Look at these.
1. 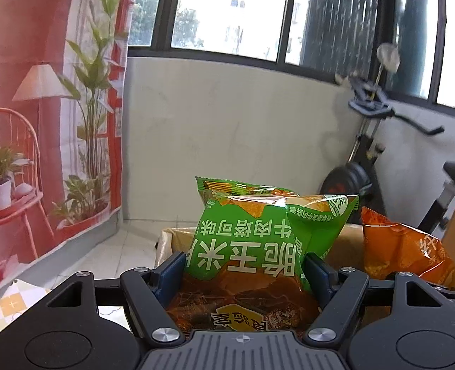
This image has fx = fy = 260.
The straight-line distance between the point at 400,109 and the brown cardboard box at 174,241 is 146.0 centimeters.
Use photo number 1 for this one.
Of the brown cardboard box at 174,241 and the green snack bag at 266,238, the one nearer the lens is the green snack bag.
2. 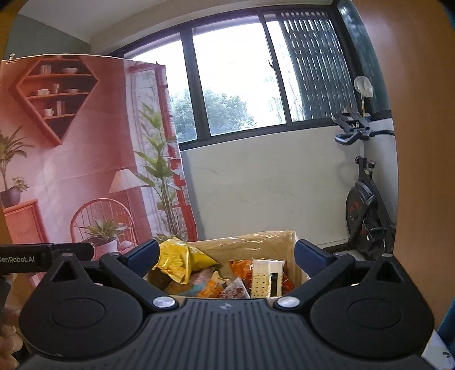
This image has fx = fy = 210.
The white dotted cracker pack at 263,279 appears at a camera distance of 30.9 centimeters.
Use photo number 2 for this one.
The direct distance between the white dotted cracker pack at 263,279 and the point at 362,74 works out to 189.2 centimeters.
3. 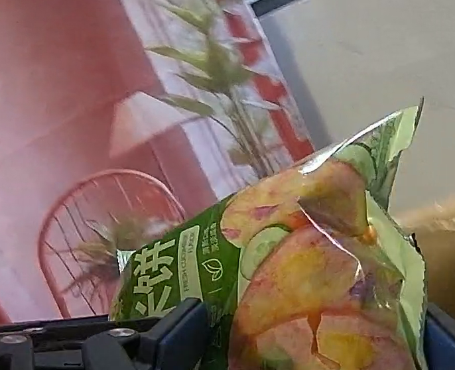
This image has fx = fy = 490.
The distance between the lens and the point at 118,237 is 116.8 centimeters.
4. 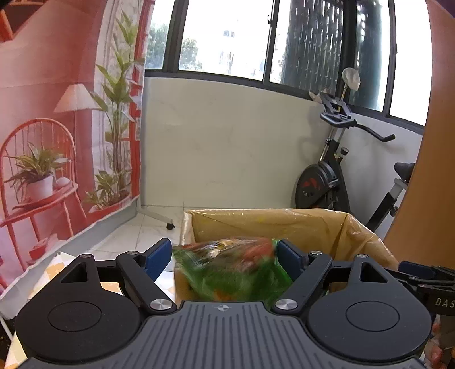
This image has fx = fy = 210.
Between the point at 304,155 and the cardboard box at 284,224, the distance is 142.9 centimeters.
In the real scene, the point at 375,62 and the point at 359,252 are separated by 169.8 centimeters, point to point.
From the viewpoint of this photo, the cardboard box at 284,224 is 32.1 centimeters away.
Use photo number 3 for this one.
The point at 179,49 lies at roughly 128.1 centimeters from the camera.
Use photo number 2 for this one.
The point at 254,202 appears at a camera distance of 164.8 centimeters.
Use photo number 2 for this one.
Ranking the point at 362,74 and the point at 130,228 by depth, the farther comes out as the point at 362,74.
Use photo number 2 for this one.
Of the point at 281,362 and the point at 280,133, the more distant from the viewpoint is the point at 280,133.
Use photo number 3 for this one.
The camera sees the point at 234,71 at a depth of 137.1 centimeters.
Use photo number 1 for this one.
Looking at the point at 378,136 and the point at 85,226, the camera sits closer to the point at 85,226.
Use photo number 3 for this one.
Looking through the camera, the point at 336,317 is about 11.0 centimeters away.
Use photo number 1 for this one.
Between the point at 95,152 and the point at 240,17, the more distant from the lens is the point at 240,17.
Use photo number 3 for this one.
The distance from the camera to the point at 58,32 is 110.9 centimeters.
